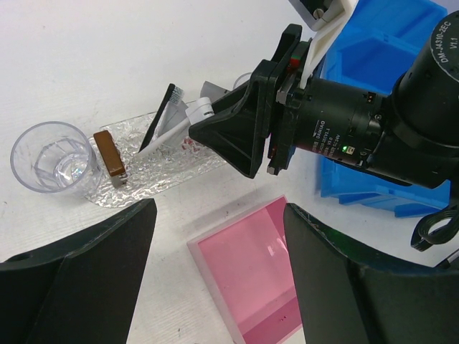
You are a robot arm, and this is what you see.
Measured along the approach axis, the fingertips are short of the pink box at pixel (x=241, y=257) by 3.9 in.
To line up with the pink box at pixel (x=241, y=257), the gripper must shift right.
